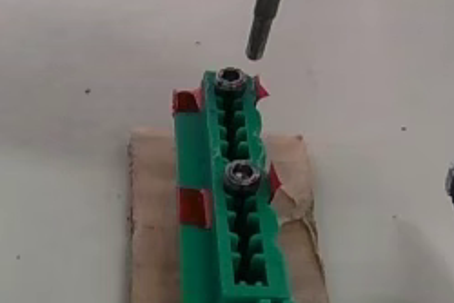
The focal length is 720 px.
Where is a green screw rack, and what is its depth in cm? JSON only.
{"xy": [233, 273], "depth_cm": 9.2}
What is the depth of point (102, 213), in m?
0.113
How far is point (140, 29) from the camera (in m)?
0.150
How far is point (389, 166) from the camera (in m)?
0.123
